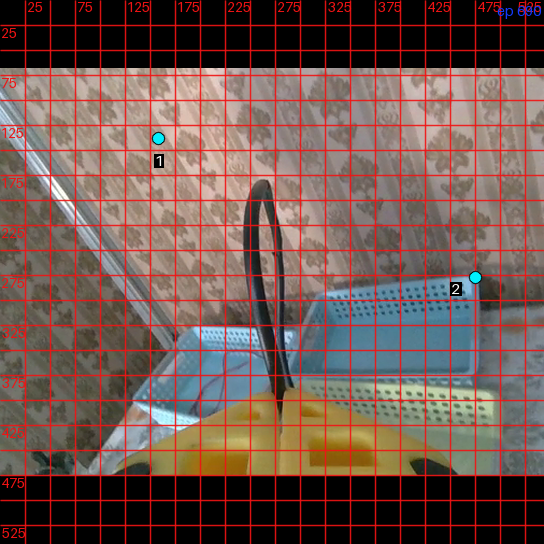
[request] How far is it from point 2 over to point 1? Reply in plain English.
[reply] 628 mm or so.
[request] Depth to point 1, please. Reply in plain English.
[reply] It's roughly 780 mm from the lens.
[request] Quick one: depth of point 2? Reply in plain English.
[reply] Roughly 727 mm.
